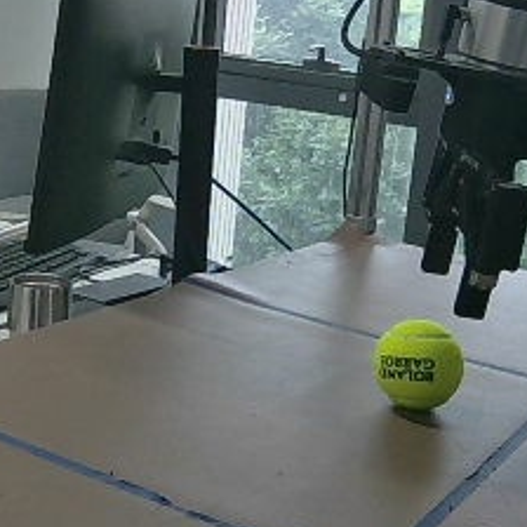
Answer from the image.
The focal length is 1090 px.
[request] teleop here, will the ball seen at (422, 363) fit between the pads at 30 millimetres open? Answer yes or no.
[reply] No.
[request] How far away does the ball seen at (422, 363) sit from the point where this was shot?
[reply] 80.1 centimetres.
